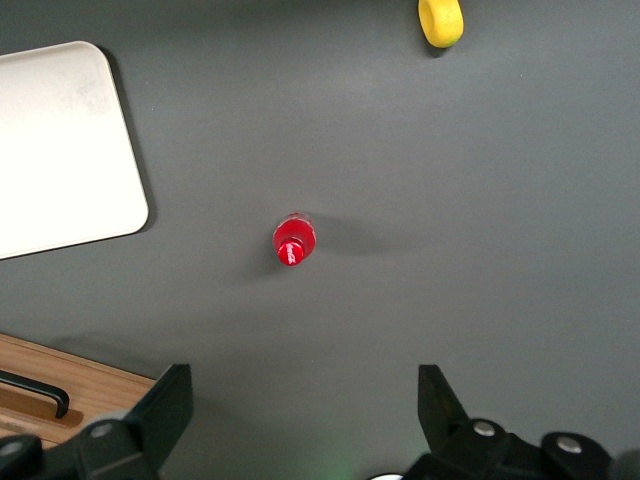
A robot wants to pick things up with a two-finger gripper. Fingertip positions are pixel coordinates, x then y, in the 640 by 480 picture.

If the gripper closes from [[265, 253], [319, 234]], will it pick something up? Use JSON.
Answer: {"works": true}

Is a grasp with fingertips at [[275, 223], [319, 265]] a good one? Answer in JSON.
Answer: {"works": true}

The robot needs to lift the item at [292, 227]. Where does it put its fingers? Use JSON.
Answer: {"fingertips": [[268, 237], [320, 247]]}

